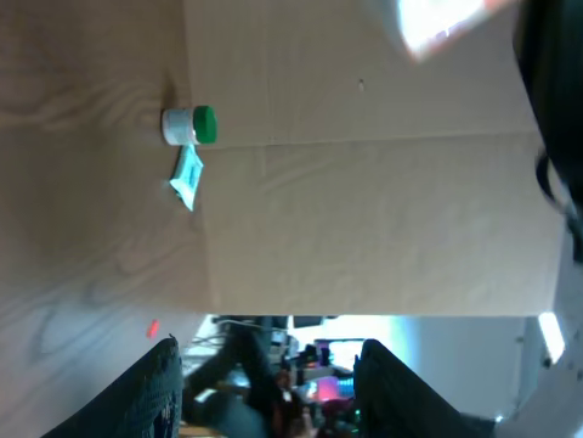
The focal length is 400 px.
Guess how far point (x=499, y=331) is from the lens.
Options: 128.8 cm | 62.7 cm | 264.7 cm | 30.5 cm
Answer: 264.7 cm
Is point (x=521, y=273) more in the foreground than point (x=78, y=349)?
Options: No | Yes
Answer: No
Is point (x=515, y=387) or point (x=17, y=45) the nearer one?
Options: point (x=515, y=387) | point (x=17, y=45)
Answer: point (x=17, y=45)
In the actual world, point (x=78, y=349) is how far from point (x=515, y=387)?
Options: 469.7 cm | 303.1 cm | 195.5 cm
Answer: 303.1 cm
